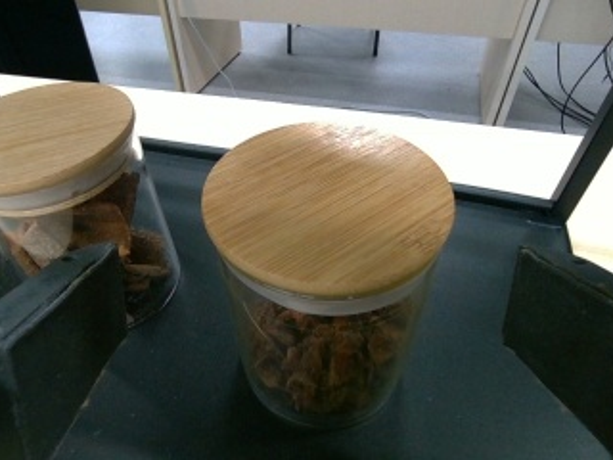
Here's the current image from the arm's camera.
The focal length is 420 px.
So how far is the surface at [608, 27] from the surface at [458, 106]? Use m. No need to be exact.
0.51 metres.
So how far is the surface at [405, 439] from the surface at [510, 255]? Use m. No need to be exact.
0.11 metres.
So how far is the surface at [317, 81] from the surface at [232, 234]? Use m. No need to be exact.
1.84 metres.
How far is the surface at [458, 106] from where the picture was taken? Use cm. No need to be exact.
167 centimetres.
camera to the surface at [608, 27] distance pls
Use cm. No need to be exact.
125 centimetres.
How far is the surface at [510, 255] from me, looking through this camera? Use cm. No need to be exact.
21 centimetres.
